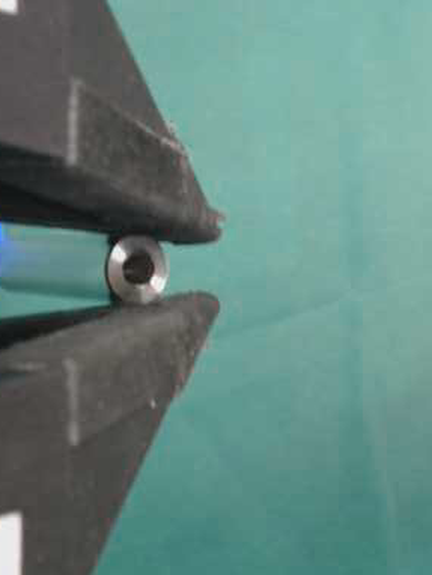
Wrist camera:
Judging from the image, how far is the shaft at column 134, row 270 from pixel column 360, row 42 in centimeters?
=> 26.0 centimeters
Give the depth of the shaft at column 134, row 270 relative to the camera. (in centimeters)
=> 15.5 centimeters
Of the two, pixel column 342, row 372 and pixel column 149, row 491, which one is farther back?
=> pixel column 342, row 372
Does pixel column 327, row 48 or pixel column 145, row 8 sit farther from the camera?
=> pixel column 327, row 48
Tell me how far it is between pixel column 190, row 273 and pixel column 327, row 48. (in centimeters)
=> 10.6 centimeters
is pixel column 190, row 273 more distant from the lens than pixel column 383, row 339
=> no
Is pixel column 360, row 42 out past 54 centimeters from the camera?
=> no
